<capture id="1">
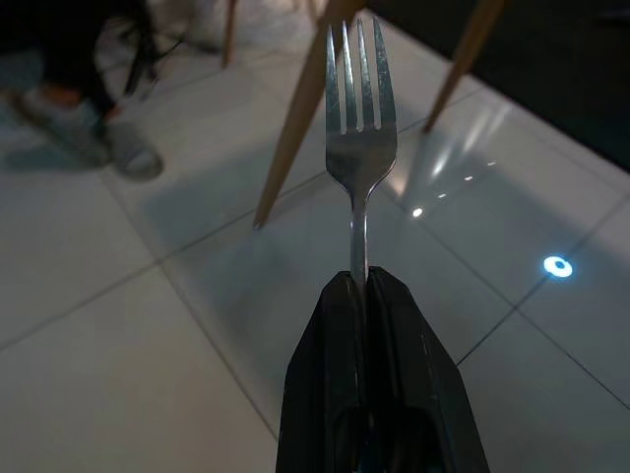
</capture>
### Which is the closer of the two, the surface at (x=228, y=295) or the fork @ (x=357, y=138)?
The fork @ (x=357, y=138).

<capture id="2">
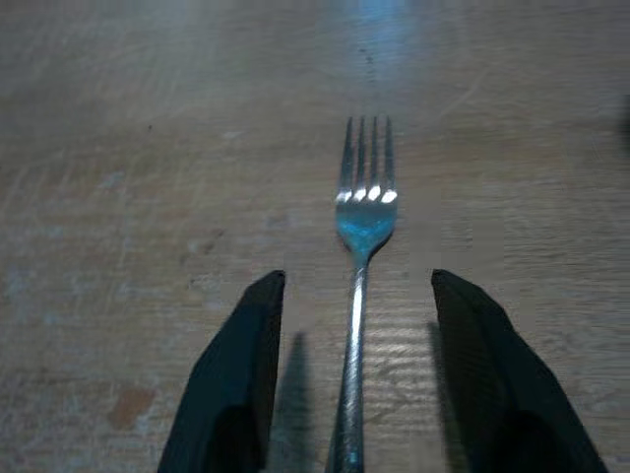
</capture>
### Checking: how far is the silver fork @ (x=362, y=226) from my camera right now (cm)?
14.4 cm.

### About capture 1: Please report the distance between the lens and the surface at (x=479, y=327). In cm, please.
83.9 cm.

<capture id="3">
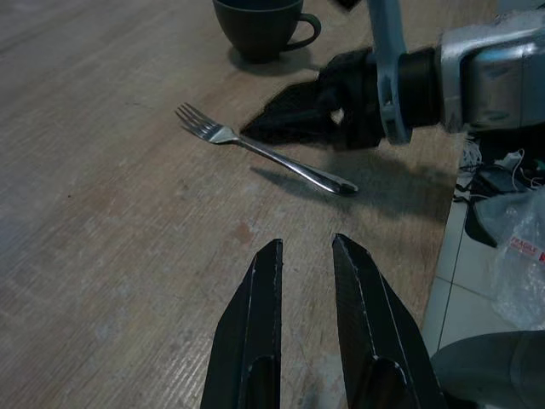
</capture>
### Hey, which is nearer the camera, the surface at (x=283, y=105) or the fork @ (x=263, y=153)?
The surface at (x=283, y=105).

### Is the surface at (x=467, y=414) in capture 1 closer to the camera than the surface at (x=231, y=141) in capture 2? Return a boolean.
True

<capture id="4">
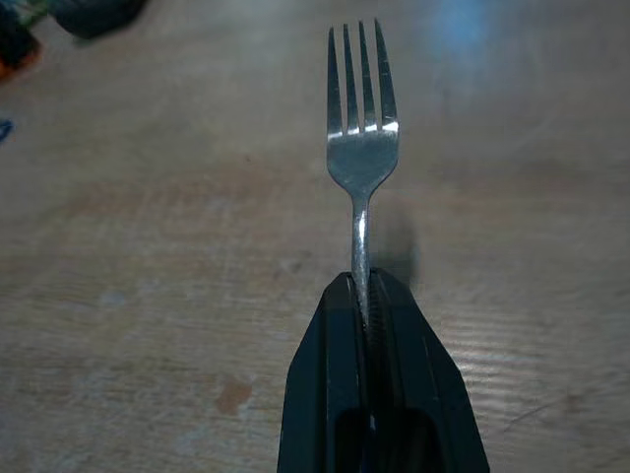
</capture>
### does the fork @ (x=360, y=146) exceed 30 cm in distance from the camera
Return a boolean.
False

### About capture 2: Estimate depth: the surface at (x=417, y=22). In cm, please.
21.3 cm.

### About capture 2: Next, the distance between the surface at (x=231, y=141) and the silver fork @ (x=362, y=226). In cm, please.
8.3 cm.

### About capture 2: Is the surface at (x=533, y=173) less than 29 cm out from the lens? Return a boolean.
True

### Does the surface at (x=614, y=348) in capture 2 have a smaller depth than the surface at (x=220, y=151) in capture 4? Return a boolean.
True

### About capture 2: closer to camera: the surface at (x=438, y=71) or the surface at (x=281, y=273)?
The surface at (x=281, y=273).

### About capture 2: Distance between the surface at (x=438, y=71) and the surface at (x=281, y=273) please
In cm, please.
13.9 cm.

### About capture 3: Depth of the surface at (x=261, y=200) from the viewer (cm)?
26.8 cm.

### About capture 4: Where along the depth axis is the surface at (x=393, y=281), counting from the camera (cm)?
9.6 cm.

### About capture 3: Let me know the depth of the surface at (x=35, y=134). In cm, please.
30.3 cm.

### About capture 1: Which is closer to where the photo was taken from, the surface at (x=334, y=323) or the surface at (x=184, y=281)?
The surface at (x=334, y=323).

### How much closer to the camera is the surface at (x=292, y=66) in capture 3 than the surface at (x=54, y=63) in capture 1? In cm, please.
45.8 cm.

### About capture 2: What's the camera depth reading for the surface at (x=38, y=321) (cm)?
15.4 cm.

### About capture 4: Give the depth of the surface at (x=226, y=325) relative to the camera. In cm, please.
17.9 cm.

